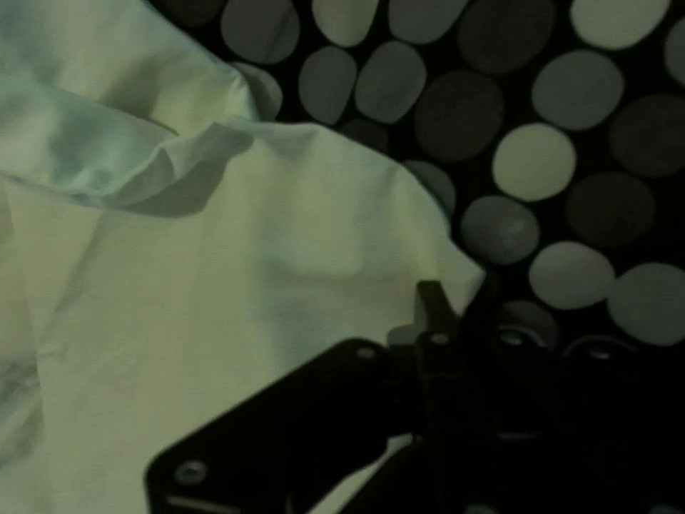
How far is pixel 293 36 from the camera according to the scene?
0.19 meters

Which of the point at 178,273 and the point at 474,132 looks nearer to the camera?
the point at 474,132

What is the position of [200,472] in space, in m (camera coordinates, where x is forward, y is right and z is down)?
(0.084, -0.023, 0.035)

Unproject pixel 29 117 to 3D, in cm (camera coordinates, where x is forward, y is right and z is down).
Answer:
(18.6, -11.1, -4.9)

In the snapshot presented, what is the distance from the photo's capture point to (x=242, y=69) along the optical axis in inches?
7.90

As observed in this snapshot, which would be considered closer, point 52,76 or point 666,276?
point 666,276

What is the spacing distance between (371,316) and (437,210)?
1.73 inches

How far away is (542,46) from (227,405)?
16.8 centimetres

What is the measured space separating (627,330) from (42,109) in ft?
0.68

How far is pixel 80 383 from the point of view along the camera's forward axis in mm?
240

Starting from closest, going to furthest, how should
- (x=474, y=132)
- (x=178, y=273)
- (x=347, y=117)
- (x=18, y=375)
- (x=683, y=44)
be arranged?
(x=683, y=44)
(x=474, y=132)
(x=347, y=117)
(x=178, y=273)
(x=18, y=375)

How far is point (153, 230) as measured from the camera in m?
0.21

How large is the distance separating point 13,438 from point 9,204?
12.0cm

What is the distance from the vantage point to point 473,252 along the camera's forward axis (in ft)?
0.55

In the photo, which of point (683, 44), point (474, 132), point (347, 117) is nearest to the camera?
point (683, 44)

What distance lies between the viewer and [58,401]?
24.5 centimetres

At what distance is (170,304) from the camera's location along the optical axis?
21.8 centimetres

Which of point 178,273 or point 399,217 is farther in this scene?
point 178,273

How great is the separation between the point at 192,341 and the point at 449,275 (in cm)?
11.1

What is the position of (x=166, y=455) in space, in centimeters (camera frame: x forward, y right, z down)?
(8.9, -3.0, 3.4)

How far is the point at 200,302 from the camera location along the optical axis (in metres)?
0.21

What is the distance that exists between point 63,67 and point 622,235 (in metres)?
0.20

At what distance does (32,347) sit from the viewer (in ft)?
0.81
